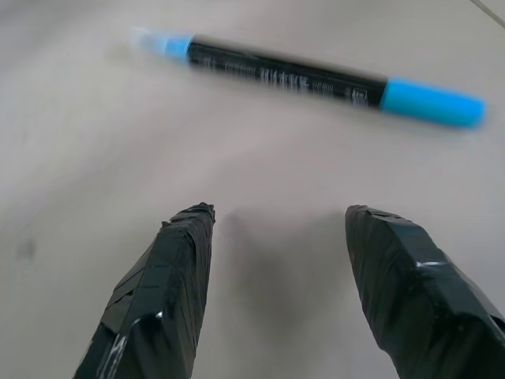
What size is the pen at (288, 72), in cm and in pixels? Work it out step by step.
Real span: about 15.2 cm
Edge pixels: (132, 39), (483, 114)
Apparent span = sqrt((483 - 132)^2 + (114 - 39)^2) = 359 px
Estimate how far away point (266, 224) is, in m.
0.107
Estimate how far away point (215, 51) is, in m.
0.133
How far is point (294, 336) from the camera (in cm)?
8.8
